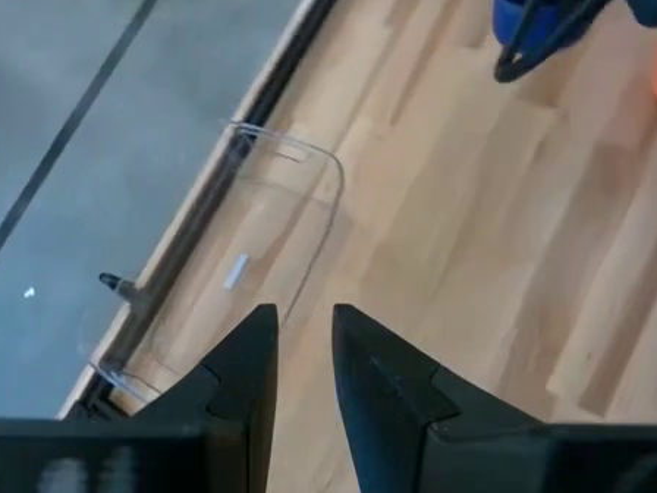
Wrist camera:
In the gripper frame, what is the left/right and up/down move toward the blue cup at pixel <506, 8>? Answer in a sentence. Aligning the claw with the blue cup at pixel <506, 8> in the gripper's frame takes 6.6 inches right and 4.0 inches up.
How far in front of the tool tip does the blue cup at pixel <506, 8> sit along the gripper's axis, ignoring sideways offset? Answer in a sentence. Along where the gripper points, the separation between its tips and the blue cup at pixel <506, 8> is 11.6 inches.
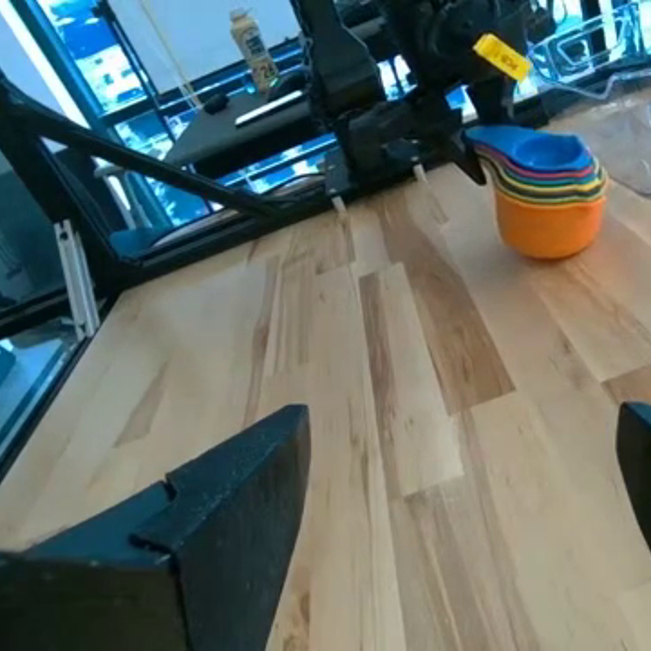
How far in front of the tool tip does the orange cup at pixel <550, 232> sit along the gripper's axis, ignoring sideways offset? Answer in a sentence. Along where the gripper points, the separation between its tips and the orange cup at pixel <550, 232> is 13.2 inches.
